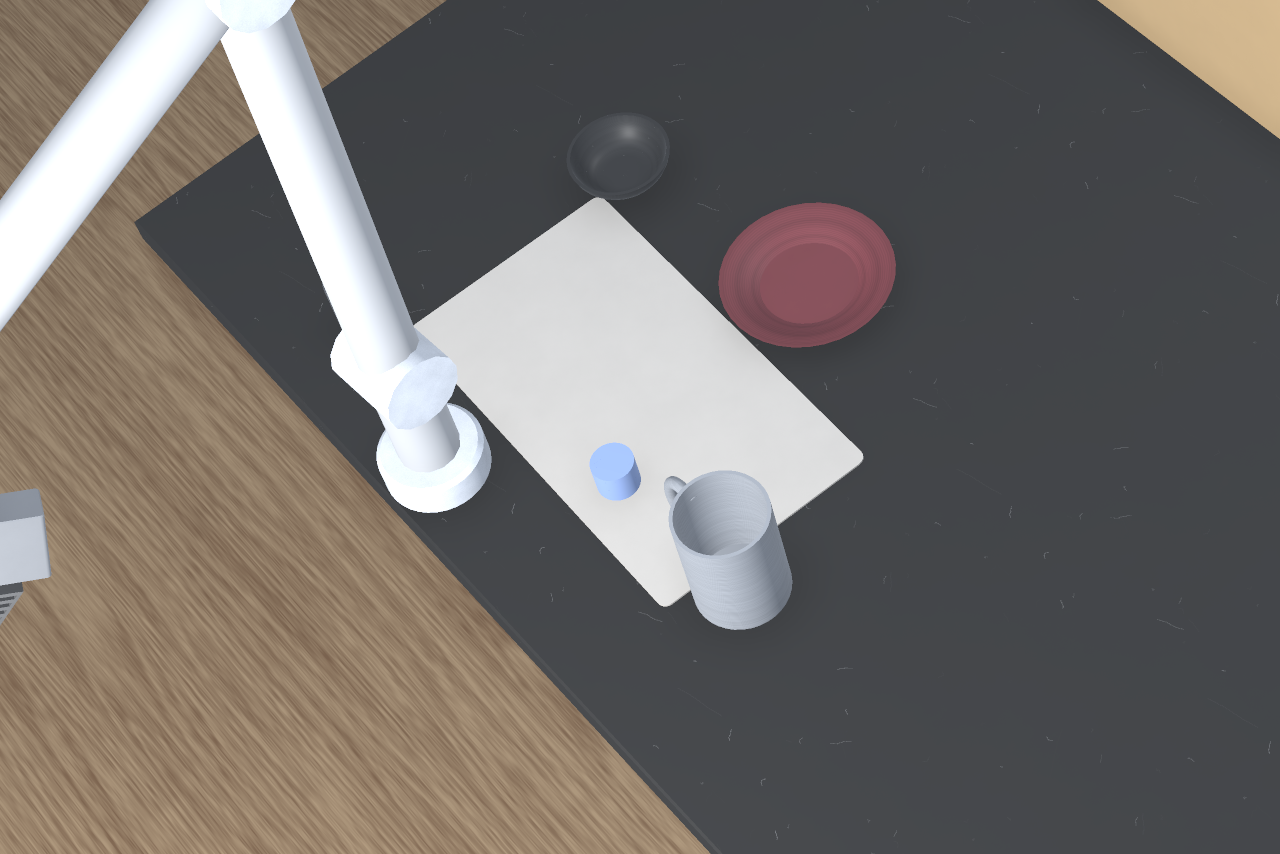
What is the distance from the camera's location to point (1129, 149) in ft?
8.458

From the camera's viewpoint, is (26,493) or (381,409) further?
(381,409)

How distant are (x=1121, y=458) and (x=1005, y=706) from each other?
0.762ft

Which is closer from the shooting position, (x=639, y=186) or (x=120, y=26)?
(x=639, y=186)

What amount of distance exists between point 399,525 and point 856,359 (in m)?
0.915

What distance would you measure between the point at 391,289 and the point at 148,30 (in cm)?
35.6

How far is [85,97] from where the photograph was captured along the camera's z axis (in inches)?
80.22

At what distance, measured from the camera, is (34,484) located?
11.243ft

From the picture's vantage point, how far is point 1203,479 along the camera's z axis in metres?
2.390

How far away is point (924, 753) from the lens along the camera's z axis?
230.5 cm

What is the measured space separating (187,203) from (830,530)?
0.688 m

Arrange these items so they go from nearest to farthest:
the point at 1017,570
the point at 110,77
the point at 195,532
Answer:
the point at 110,77
the point at 1017,570
the point at 195,532

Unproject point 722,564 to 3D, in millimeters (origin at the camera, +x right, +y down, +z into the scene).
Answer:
(61, 102, 2312)

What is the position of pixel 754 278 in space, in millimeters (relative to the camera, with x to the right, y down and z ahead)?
(94, -122, 2567)

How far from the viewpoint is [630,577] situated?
8.001ft

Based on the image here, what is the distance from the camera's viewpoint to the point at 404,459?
2483 mm

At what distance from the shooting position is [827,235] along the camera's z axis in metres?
2.576
